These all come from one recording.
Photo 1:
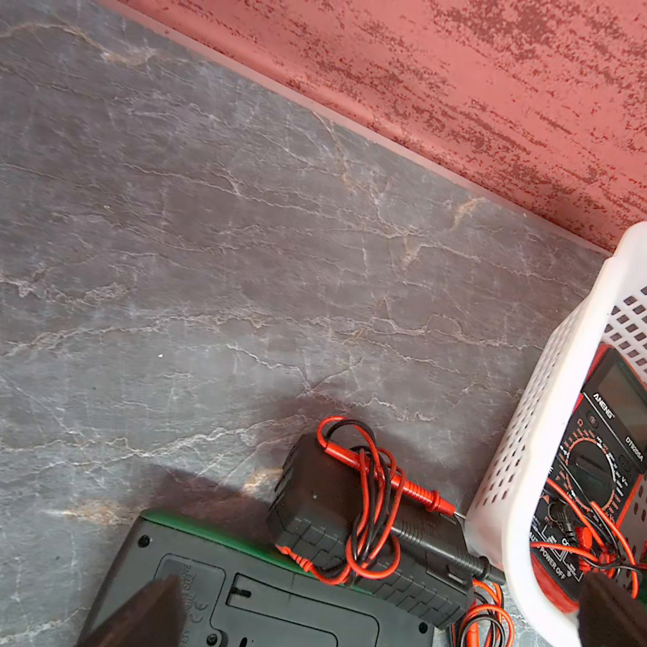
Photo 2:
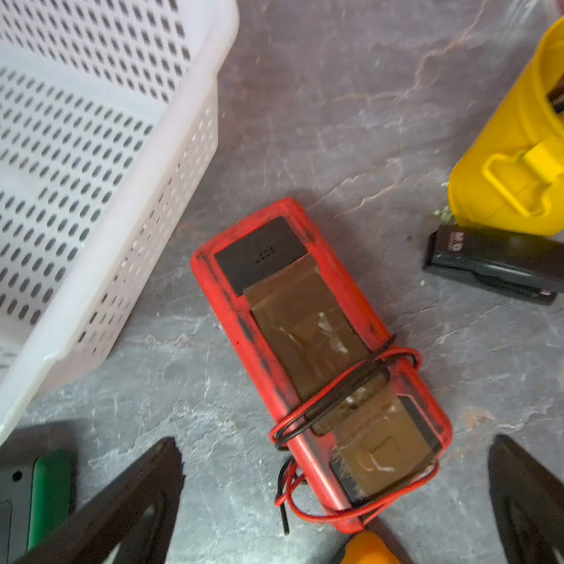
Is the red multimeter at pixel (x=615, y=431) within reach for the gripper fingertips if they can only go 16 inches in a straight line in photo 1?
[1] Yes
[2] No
1
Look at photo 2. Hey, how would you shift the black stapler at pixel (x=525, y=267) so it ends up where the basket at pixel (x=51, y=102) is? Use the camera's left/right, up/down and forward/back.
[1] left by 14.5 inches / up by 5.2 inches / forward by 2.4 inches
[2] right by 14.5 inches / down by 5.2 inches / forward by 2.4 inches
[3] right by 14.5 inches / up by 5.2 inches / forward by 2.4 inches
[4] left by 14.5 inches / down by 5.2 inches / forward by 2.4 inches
1
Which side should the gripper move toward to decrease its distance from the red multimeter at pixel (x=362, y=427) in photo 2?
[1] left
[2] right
2
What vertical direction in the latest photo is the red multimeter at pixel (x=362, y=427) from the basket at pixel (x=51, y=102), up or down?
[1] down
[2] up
1
